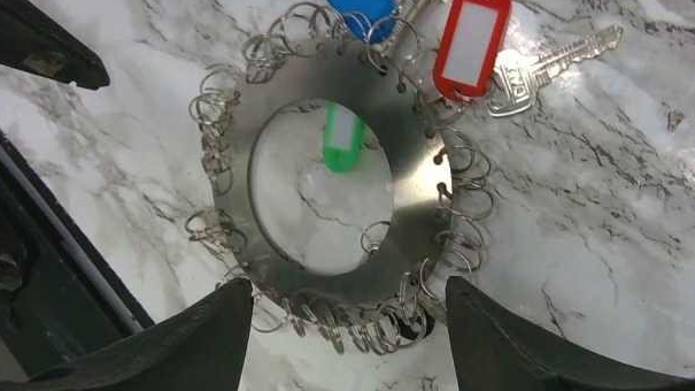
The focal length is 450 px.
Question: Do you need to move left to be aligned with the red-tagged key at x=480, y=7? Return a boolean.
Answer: false

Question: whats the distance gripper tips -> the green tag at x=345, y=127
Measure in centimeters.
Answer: approx. 9.1cm

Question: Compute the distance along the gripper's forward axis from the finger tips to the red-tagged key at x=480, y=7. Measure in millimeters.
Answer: approx. 98mm

